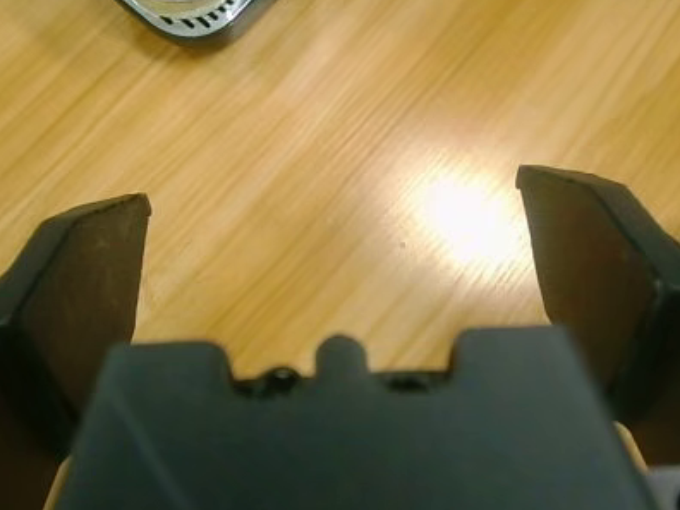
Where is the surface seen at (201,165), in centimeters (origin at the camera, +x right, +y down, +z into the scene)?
(-7.8, -5.0, 28.3)

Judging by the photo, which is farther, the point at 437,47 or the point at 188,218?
the point at 437,47

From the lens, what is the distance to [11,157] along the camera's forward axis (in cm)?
27.0

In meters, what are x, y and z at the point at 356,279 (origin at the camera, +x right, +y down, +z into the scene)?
(0.009, 0.013, 0.288)

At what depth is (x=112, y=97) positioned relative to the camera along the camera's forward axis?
28.0 cm

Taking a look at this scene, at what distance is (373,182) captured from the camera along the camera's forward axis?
29.5 cm

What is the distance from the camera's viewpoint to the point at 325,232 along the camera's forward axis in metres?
0.288

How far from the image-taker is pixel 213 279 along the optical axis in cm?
27.8

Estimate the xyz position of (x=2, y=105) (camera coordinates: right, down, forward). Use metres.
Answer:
(-0.185, -0.082, 0.272)

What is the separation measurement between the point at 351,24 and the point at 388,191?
0.342 feet

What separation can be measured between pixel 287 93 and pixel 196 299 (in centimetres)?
12.9

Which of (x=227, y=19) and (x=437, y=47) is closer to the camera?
(x=227, y=19)

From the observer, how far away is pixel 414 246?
11.59 inches

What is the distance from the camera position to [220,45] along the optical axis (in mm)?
290

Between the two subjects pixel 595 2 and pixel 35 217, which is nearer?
pixel 35 217

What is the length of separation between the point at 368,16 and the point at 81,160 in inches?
7.35

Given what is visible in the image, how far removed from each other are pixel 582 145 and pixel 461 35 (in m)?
0.101

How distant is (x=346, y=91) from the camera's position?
0.298 m

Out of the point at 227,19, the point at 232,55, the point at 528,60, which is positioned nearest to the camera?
the point at 227,19

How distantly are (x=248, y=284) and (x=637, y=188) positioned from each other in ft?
0.795

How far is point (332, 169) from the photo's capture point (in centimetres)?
29.3

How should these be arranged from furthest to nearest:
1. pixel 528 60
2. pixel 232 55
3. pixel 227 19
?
1. pixel 528 60
2. pixel 232 55
3. pixel 227 19

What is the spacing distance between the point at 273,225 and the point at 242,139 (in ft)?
0.173
